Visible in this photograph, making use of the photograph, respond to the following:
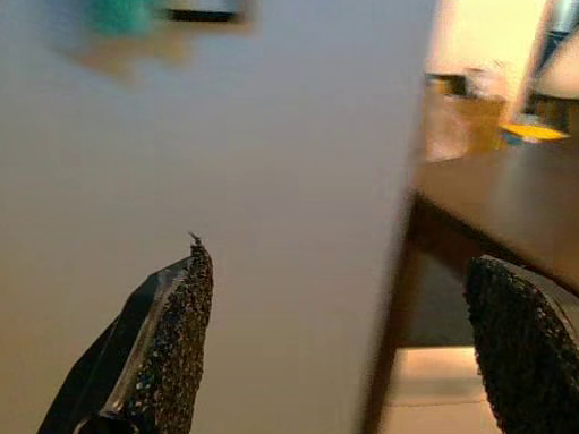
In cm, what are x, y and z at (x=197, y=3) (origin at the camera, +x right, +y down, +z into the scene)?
(-6.2, -14.5, 31.6)

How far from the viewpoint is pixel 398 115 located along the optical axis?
0.39 metres

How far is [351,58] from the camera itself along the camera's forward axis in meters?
0.36

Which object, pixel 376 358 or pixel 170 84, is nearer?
pixel 170 84

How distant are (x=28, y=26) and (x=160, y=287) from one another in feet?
1.02

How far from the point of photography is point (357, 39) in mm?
354

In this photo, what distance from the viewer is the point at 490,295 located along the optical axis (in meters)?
0.10

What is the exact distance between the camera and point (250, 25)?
337 mm

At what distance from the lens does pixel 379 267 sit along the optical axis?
0.47 metres

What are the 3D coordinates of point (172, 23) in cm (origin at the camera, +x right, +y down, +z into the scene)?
(-8.1, -13.5, 32.4)

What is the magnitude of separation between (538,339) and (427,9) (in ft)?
1.09

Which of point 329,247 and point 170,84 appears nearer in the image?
point 170,84

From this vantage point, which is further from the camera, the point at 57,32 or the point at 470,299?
the point at 57,32

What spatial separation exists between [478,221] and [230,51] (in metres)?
0.31

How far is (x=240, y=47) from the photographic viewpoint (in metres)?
0.34

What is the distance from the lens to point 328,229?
1.442 ft

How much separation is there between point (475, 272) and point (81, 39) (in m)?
0.32

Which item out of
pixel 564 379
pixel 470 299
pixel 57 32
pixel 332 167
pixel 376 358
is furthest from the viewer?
pixel 376 358

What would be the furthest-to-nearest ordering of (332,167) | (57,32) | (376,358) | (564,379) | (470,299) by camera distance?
(376,358) → (332,167) → (57,32) → (470,299) → (564,379)

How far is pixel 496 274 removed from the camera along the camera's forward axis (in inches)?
3.77

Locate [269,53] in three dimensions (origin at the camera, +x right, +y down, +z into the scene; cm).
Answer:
(-1.5, -12.3, 35.0)

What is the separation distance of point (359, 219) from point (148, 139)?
0.20m

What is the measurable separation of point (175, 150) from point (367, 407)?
413mm
